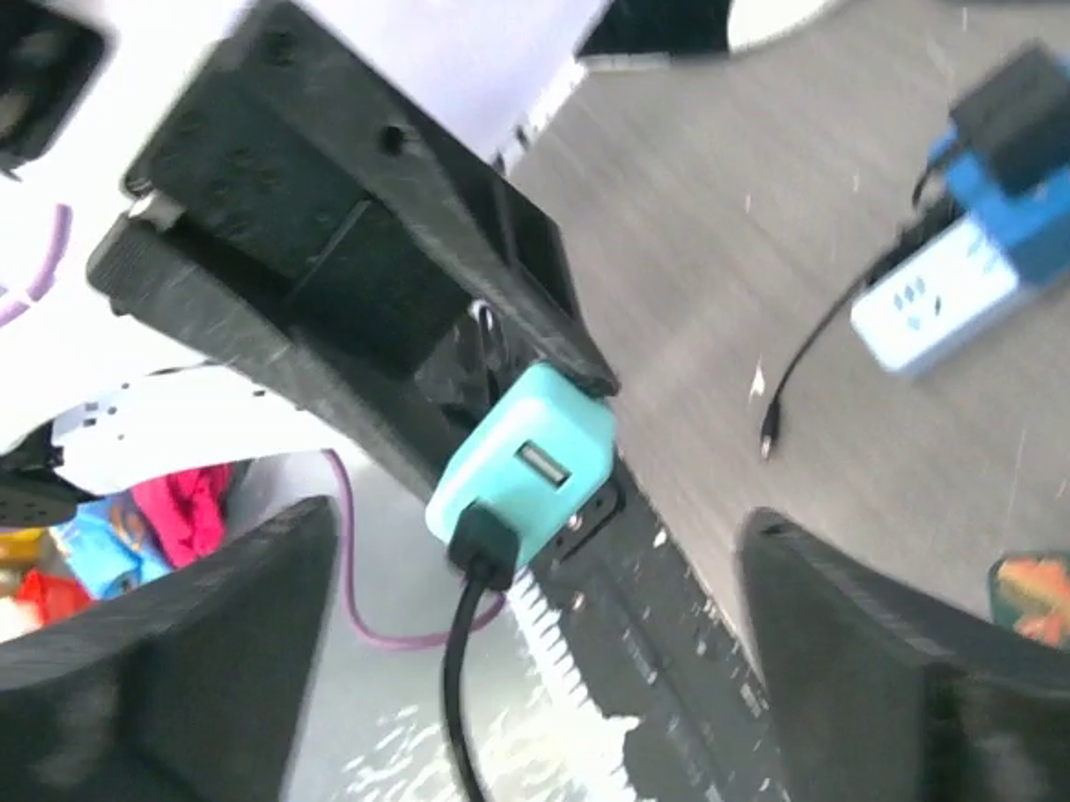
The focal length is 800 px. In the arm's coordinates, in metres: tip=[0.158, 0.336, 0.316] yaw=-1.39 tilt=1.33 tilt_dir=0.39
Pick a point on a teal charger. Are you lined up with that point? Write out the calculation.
Teal charger: at (529, 465)
Spot straight below the gripper: (965, 652)
Gap right in the image ~ -0.012 m
Gap up in the image ~ 0.017 m
Image right, in the arm's axes = (cos(yaw), sin(yaw)) = (cos(-1.39), sin(-1.39)) = (0.180, -0.984)
Image up, in the arm's axes = (-sin(yaw), cos(yaw)) = (0.984, 0.180)
Move = gap right * image right + gap up * image up = -0.012 * (0.180, -0.984) + 0.017 * (0.984, 0.180) = (0.015, 0.015) m
Target = tip + move = (0.158, 0.336) + (0.015, 0.015) = (0.173, 0.351) m
Distance to move = sqrt(0.015**2 + 0.015**2) = 0.021 m
Lined up (within 0.02 m)? 0.021 >= 0.02, so no
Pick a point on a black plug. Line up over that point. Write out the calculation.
Black plug: at (487, 545)
Spot straight below the gripper: (965, 652)
Gap right in the image ~ -0.018 m
Gap up in the image ~ -0.001 m
Image right, in the arm's axes = (cos(yaw), sin(yaw)) = (cos(-1.39), sin(-1.39)) = (0.180, -0.984)
Image up, in the arm's axes = (-sin(yaw), cos(yaw)) = (0.984, 0.180)
Move = gap right * image right + gap up * image up = -0.018 * (0.180, -0.984) + (-0.001) * (0.984, 0.180) = (-0.004, 0.018) m
Target = tip + move = (0.158, 0.336) + (-0.004, 0.018) = (0.154, 0.354) m
Distance to move = sqrt((-0.004)**2 + 0.018**2) = 0.018 m
Lined up already (within 0.02 m)? 0.018 < 0.02, so yes
